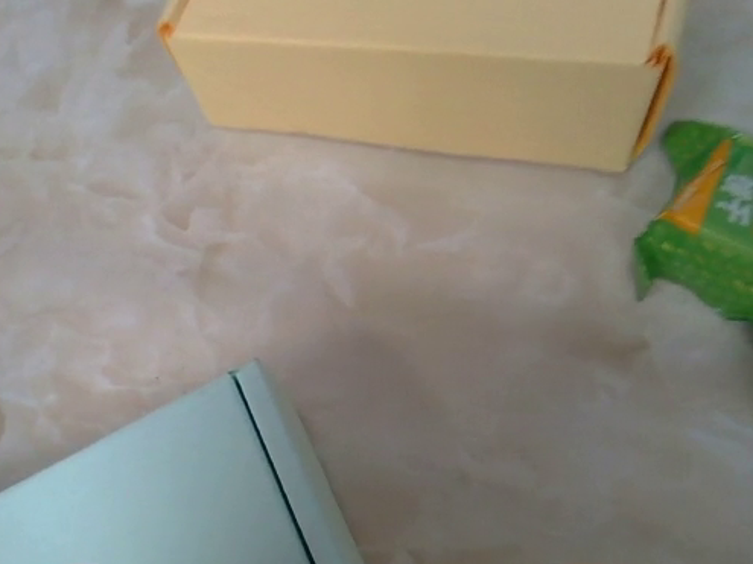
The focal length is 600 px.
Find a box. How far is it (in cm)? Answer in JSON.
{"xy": [559, 82], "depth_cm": 15.9}
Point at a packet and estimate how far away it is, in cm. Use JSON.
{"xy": [727, 239], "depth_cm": 15.0}
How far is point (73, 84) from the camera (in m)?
0.252
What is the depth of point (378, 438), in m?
0.175
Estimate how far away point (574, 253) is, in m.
0.179
